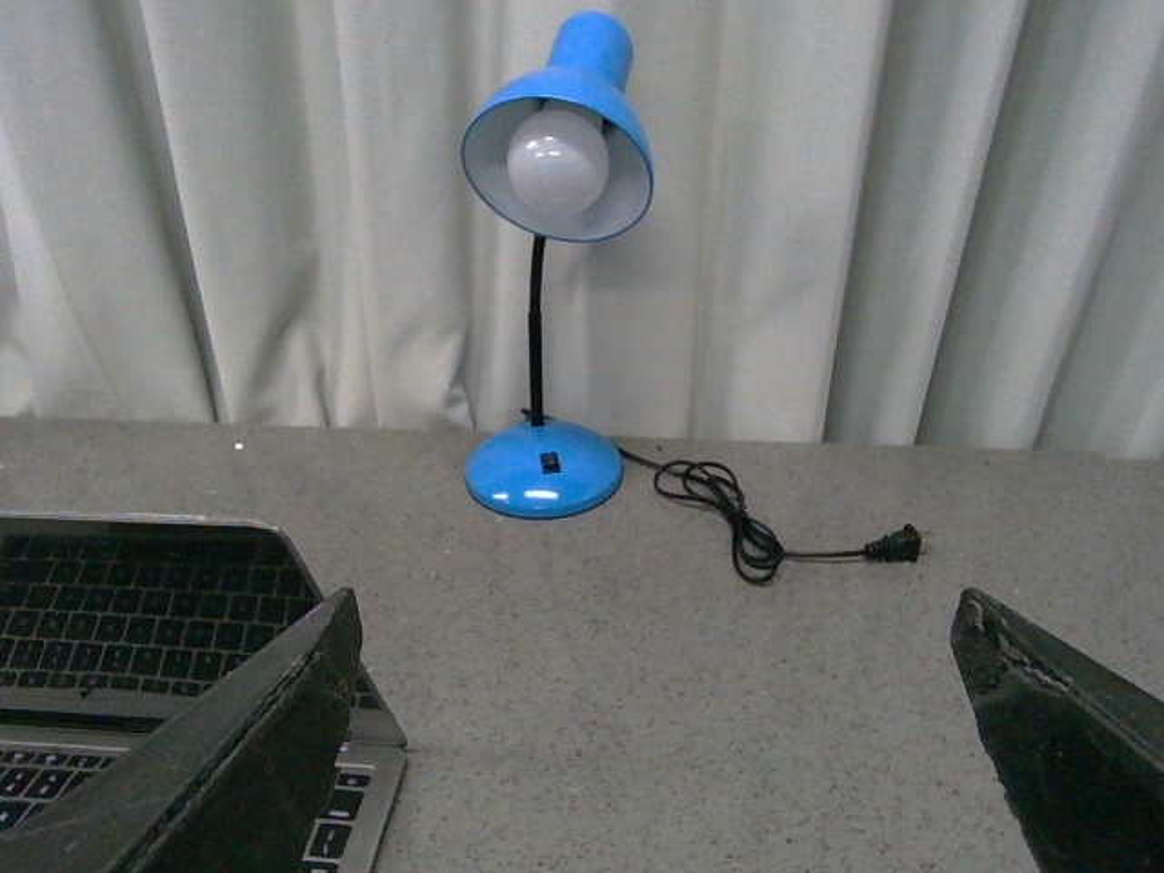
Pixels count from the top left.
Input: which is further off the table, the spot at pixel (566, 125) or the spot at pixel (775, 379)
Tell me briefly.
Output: The spot at pixel (566, 125) is higher.
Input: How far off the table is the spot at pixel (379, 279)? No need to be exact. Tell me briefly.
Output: Its height is 16 cm.
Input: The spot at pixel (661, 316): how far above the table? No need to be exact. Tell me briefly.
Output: It's 12 cm up.
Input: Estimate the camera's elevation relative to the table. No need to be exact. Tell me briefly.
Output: The camera is at 35 cm.
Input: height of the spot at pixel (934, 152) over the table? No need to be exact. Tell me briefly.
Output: It's 26 cm up.
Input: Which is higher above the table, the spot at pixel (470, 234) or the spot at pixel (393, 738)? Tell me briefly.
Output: It's the spot at pixel (470, 234).
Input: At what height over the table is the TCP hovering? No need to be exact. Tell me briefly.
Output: I'd estimate 28 cm.
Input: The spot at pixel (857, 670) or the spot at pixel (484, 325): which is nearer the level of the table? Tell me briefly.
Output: The spot at pixel (857, 670) is lower.
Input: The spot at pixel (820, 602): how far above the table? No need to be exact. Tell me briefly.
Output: It's 0 cm up.
